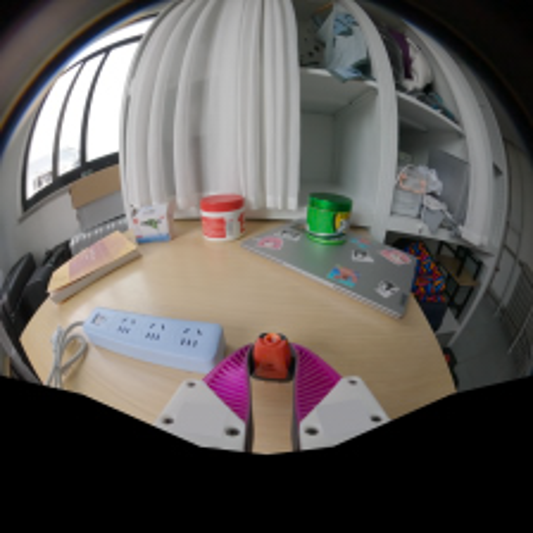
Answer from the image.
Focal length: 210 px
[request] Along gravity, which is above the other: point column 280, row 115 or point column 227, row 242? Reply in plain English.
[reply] Of point column 280, row 115 and point column 227, row 242, point column 280, row 115 is higher.
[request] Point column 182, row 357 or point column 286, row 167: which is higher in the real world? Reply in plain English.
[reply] Of point column 182, row 357 and point column 286, row 167, point column 286, row 167 is higher.
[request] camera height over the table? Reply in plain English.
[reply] The lens's height over the table is 0.184 m.
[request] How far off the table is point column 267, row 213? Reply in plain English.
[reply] Measured up from the table, point column 267, row 213 is at 0.031 m.
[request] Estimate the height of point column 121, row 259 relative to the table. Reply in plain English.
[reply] Point column 121, row 259 is 0.016 m above the table.
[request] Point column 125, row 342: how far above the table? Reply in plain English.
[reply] Point column 125, row 342 is 0.030 m above the table.
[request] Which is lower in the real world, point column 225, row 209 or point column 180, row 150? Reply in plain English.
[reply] The one that's lower is point column 225, row 209.
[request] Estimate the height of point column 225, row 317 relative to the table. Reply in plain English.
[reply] Relative to the table, the height of point column 225, row 317 is 0.000 m.
